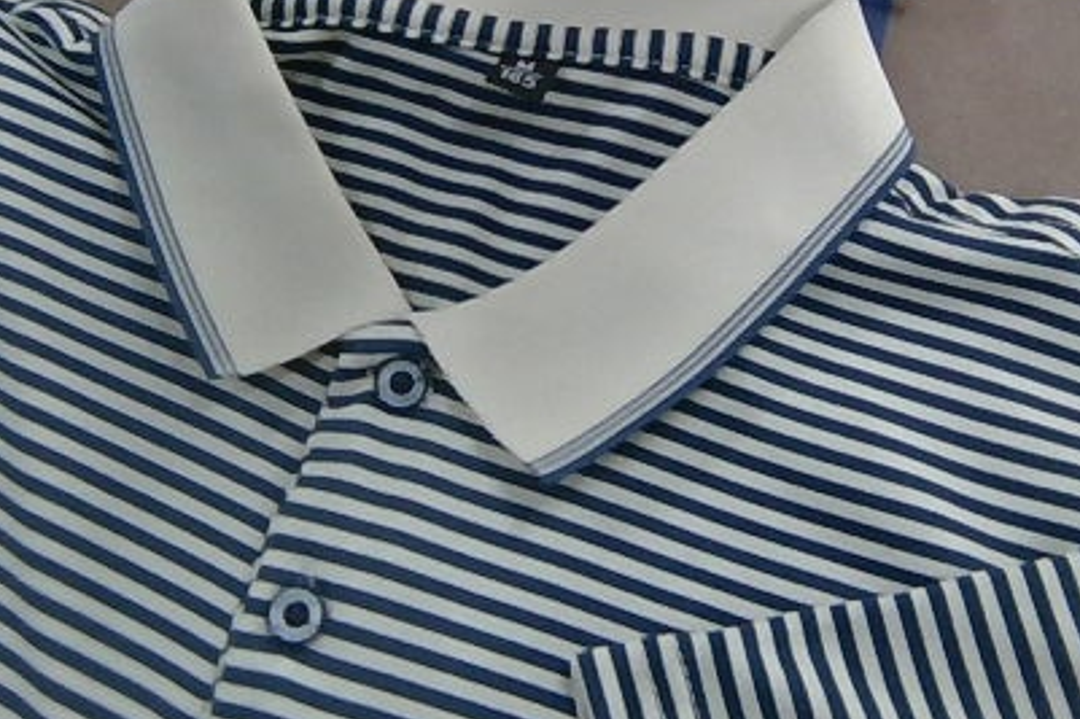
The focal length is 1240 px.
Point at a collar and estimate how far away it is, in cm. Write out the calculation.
Position in the image: (577, 348)
Opposite edges: (127, 168), (830, 249)
Size in pixels = √((830 − 127)² + (249 − 168)²) = 708 px
True size ≈ 16.0 cm
Depth = focal length × true size / size in pixels = 1240 × 16.0 / 708 = 28.0 cm
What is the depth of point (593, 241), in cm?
27.6
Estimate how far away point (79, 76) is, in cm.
30.7
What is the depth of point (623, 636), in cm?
24.4
